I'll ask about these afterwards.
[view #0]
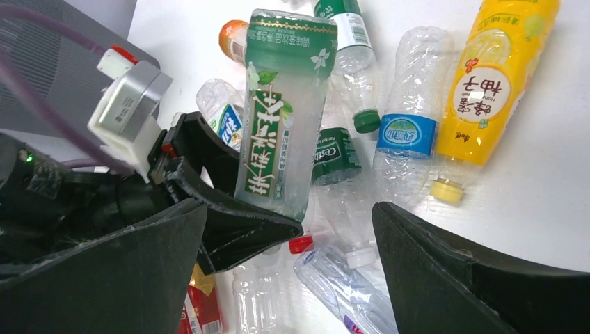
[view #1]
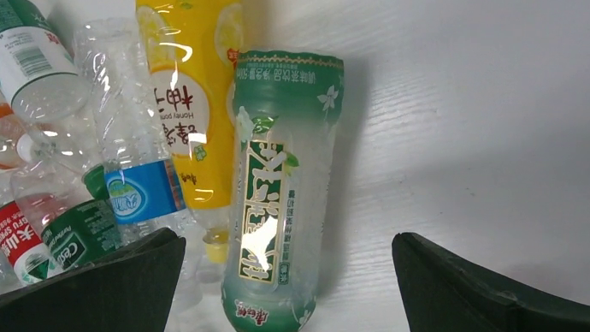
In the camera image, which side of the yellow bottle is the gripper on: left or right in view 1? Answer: right
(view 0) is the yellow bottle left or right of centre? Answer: right
